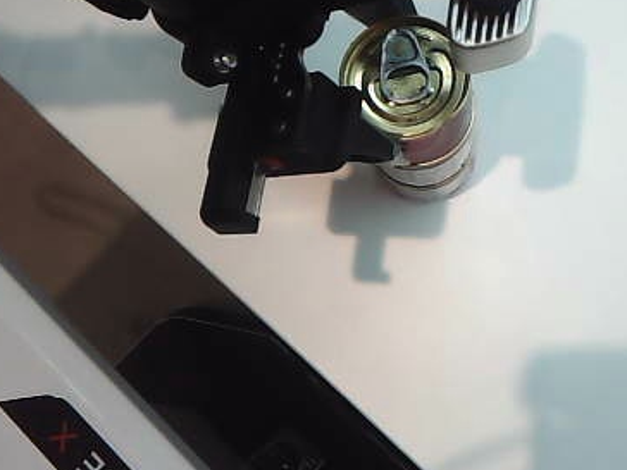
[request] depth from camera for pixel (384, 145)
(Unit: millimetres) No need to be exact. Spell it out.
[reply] three hundred seven millimetres
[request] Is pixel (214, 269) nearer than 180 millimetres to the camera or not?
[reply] no
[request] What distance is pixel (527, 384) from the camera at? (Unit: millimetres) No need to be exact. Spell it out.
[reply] three hundred eighty-five millimetres
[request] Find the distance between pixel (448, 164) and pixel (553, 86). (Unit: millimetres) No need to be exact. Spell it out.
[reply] ninety-six millimetres
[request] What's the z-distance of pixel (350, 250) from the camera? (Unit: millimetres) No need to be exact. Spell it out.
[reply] four hundred sixteen millimetres
